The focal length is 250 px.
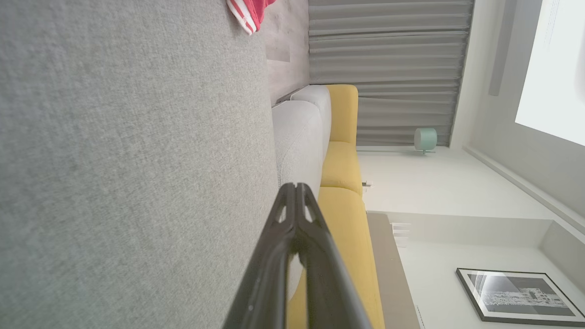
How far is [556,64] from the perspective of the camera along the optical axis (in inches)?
84.93

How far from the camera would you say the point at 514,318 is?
133.9cm

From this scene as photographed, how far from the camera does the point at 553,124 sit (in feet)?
6.999

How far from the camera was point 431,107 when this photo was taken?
352.5 cm

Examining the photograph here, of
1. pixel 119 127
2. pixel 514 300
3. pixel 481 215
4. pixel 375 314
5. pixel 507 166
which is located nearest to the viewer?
pixel 119 127

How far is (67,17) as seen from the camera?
96 mm

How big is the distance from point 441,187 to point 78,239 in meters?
2.813

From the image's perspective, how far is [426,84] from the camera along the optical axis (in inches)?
134.88

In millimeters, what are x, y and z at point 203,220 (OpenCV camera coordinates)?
(-69, 43, 189)

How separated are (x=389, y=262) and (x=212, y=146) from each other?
62.18 inches

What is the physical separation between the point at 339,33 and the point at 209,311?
379.6 centimetres

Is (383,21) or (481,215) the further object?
(383,21)

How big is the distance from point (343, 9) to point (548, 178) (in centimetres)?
301.6

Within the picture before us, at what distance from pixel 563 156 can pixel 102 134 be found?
3.163 metres

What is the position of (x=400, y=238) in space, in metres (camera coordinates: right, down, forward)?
(0.891, 0.614, 1.993)

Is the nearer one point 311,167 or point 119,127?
point 119,127

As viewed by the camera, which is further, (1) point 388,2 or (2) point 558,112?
(1) point 388,2

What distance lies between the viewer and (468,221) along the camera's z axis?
1.940m

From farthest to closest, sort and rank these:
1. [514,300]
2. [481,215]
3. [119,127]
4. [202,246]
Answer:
1. [481,215]
2. [514,300]
3. [202,246]
4. [119,127]

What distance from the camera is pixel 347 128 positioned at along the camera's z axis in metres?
2.889

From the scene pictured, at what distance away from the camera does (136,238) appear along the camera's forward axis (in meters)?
0.131

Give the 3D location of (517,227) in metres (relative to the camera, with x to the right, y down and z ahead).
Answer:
(1.814, 0.509, 1.882)

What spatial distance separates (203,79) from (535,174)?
329.3cm
